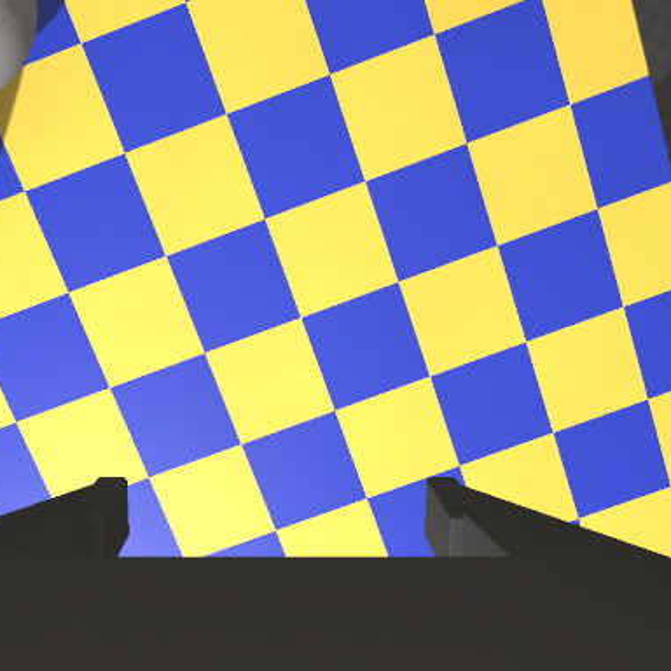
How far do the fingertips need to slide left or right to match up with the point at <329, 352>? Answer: 0.8 in to the right.
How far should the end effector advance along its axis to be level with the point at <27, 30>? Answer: 3.3 in.
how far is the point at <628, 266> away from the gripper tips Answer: 7.6 in.
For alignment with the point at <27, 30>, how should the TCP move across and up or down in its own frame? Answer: 3.2 in to the left, then 4.9 in up.
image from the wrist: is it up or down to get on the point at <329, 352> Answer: Up.
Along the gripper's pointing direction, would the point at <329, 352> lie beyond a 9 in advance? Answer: No.
